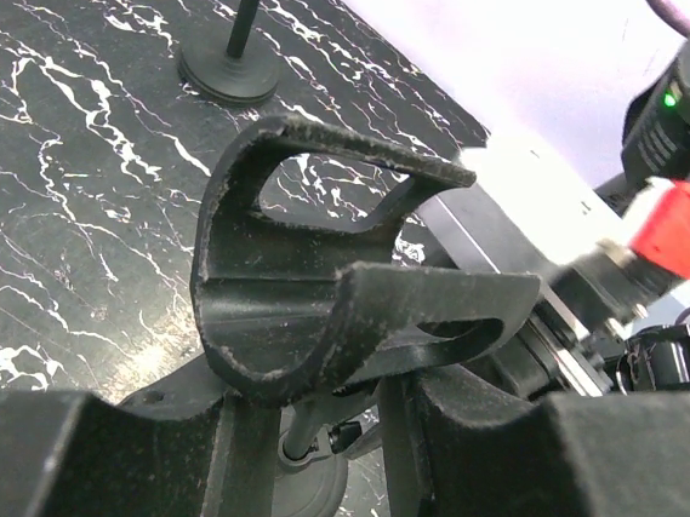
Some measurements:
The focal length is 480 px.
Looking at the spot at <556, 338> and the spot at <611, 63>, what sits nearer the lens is the spot at <556, 338>.
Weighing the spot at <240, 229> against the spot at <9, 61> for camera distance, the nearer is the spot at <240, 229>.
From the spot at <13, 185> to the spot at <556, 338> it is 0.405 m.
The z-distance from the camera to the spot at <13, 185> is 0.371 m.
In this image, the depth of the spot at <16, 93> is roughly 0.400 m.
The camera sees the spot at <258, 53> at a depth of 0.516 m.
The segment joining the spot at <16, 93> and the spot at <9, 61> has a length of 0.036 m.
